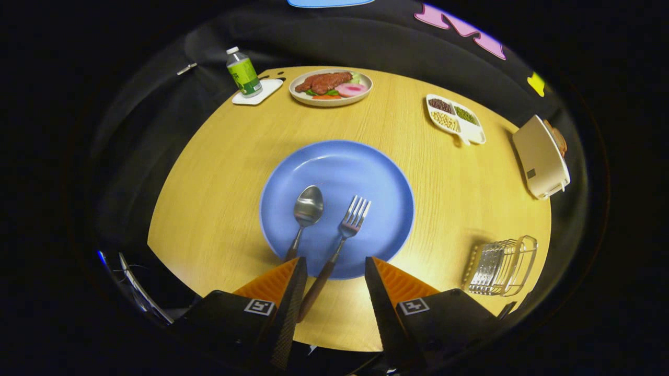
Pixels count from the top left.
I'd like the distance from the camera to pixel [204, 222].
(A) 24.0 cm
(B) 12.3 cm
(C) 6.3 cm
(A) 24.0 cm
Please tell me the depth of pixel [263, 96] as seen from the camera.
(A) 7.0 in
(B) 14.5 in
(B) 14.5 in
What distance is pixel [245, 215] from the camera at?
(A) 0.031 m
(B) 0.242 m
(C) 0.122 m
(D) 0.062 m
(B) 0.242 m
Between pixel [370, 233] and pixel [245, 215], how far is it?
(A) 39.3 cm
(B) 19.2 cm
(B) 19.2 cm
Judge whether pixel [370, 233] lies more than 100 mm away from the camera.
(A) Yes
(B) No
(A) Yes
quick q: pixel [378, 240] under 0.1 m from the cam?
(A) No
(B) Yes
(A) No
